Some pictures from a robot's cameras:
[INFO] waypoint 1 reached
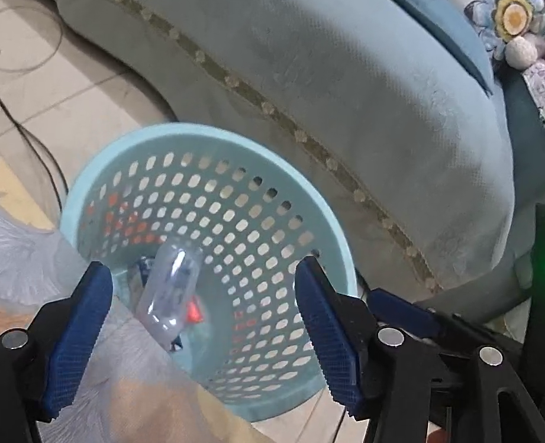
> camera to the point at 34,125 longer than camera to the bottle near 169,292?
yep
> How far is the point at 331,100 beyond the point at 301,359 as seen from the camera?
about 28.2 centimetres
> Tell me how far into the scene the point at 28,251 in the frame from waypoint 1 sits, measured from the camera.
about 14.0 centimetres
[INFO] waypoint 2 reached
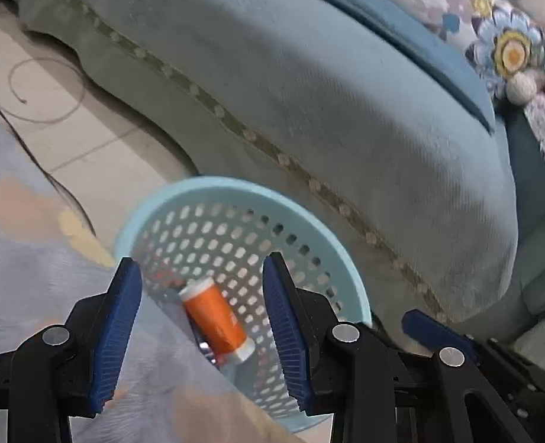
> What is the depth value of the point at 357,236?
about 75.3 centimetres
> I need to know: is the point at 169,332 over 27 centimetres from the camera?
nope
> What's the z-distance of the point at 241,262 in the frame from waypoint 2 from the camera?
about 48.0 centimetres
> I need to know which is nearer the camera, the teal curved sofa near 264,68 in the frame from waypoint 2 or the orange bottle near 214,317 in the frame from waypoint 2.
the orange bottle
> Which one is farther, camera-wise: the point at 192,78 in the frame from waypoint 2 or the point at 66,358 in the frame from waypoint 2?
the point at 192,78 in the frame from waypoint 2
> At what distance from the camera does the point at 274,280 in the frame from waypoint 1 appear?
about 42.9 centimetres
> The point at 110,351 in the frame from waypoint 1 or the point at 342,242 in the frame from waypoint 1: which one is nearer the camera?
the point at 110,351 in the frame from waypoint 1
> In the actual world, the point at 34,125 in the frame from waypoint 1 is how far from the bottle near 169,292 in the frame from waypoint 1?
about 46.6 centimetres
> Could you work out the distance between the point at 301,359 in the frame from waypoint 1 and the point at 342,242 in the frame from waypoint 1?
about 12.2 centimetres
